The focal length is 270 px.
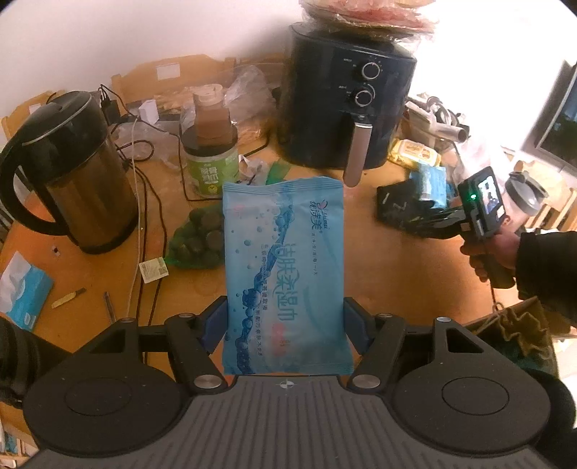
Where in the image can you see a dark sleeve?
(548, 267)

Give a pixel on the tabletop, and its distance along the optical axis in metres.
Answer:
(415, 274), 0.412 metres

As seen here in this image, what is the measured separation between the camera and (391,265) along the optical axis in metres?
0.419

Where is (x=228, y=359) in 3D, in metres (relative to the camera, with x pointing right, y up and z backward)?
(-0.030, -0.062, -0.126)

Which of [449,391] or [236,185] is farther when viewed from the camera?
[236,185]

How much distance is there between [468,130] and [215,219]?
0.604 m

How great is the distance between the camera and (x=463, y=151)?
0.510m

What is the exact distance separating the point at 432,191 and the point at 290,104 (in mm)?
338

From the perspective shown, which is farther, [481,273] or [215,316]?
[481,273]

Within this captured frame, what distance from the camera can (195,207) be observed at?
456 mm

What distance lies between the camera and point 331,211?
0.144m

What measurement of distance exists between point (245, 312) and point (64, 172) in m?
0.328

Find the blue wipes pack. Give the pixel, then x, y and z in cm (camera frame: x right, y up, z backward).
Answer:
(283, 274), at (-0.1, -1.8, -13.3)

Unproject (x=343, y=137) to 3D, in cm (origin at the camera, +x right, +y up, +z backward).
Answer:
(10.3, 18.3, -45.6)

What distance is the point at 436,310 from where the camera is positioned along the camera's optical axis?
0.378 meters

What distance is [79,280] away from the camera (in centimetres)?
34.8

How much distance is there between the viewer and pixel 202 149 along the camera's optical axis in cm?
38.4

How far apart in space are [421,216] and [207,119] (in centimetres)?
41.7

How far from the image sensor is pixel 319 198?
0.146 metres

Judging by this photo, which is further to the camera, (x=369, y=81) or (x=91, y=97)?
(x=369, y=81)
